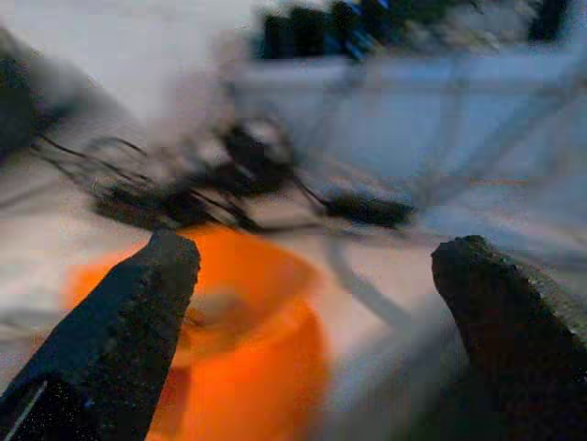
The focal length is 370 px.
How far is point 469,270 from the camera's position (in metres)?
0.085

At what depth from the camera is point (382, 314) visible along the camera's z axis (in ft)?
1.152

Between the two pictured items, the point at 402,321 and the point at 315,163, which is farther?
the point at 315,163

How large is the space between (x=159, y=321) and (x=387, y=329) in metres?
0.291

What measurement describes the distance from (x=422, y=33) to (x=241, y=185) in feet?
1.261

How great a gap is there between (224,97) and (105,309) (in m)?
0.815

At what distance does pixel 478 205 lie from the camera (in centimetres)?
46.7

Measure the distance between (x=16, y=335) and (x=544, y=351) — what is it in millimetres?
408

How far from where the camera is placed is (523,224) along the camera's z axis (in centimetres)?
43.4

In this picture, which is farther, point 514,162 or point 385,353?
point 514,162

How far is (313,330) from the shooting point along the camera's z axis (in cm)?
30.7

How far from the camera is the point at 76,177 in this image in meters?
0.649

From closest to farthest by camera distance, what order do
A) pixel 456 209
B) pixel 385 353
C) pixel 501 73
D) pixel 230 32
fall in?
pixel 385 353 < pixel 501 73 < pixel 456 209 < pixel 230 32

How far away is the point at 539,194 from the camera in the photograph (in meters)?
0.410

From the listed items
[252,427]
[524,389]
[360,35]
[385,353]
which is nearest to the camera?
[524,389]

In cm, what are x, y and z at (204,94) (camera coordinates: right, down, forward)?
(-19.3, -26.6, 78.5)

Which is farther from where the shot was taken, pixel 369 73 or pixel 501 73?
pixel 369 73

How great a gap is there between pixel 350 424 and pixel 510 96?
370 mm

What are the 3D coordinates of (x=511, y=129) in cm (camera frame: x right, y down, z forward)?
(24.1, -9.9, 40.6)

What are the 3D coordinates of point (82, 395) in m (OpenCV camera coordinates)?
(-0.030, 0.025, 0.052)

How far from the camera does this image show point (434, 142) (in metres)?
0.480

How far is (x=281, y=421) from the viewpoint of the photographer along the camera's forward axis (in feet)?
0.760

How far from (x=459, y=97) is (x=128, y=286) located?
46.4cm
